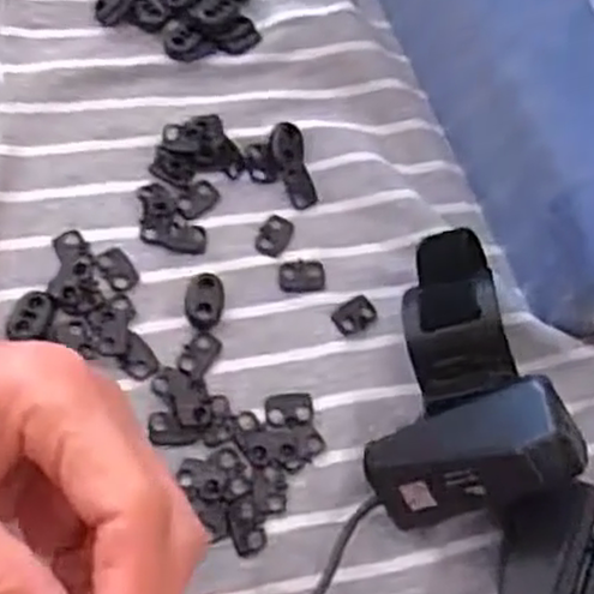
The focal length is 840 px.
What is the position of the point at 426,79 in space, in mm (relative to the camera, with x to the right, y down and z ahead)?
(60, -100, 383)

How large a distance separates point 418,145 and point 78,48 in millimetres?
155

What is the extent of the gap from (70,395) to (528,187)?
228 millimetres

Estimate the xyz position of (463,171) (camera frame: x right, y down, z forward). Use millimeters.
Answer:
(73, -55, 365)

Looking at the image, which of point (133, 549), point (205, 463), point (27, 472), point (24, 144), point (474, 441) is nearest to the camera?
point (133, 549)

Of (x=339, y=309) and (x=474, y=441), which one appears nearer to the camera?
(x=474, y=441)

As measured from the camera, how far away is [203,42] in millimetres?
364

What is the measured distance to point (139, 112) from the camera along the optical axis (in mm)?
353

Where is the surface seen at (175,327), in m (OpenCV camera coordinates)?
(-0.046, 0.011, 0.323)

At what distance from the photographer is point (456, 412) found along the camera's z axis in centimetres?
29.0

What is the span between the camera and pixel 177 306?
0.327 metres

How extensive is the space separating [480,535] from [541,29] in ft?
0.693

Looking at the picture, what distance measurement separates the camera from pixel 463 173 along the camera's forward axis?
1.196 feet

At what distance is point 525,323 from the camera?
1.077 ft

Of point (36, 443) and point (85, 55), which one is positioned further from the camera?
point (85, 55)

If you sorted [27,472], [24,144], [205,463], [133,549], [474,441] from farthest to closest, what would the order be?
[24,144], [205,463], [474,441], [27,472], [133,549]

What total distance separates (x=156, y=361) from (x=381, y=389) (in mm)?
86

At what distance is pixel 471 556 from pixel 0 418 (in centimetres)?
18.0

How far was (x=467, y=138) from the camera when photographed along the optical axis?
0.374 m

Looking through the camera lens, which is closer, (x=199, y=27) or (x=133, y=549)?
(x=133, y=549)

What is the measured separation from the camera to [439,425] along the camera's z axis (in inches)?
11.43

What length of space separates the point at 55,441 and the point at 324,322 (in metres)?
0.145

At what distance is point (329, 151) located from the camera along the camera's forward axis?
1.167 ft
